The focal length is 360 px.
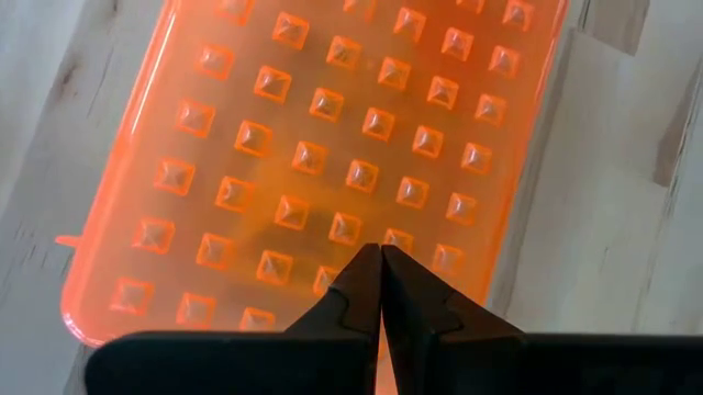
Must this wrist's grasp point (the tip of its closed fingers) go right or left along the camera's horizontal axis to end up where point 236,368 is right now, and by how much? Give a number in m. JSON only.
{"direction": "left", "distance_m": 0.022}

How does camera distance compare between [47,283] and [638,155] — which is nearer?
[47,283]

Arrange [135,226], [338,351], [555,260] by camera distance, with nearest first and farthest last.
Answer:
[338,351], [135,226], [555,260]

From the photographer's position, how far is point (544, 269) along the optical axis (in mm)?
172

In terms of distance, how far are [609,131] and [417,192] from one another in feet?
0.405

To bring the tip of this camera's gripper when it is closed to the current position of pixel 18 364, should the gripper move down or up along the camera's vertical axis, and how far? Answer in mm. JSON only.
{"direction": "down", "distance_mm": 43}

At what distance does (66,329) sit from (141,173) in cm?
8.1

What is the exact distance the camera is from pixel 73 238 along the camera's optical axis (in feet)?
0.446

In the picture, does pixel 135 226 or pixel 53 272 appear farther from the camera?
pixel 53 272

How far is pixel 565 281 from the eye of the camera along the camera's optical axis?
17.4 centimetres

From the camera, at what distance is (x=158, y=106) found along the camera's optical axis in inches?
4.23

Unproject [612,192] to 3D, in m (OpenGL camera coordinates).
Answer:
(0.131, 0.004, -0.178)

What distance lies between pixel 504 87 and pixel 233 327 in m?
0.124

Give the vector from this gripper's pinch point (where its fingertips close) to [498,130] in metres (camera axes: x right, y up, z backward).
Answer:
(0.042, 0.045, -0.020)

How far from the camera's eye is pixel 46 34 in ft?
0.439

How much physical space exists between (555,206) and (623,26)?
0.099 metres

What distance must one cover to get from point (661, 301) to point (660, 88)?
111 mm

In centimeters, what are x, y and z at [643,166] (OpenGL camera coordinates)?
(14.9, 1.8, -18.1)

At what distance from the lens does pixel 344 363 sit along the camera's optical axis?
35mm

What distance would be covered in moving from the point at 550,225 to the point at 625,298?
2.31 inches

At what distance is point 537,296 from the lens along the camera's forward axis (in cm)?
17.2

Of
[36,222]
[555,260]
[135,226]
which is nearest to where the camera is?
[135,226]

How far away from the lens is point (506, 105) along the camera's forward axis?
0.129 m

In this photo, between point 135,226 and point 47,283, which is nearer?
point 135,226

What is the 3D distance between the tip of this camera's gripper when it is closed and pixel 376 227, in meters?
0.015

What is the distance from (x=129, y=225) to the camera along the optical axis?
0.107 metres

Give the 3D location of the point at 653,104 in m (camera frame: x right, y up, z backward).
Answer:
(0.155, 0.050, -0.182)
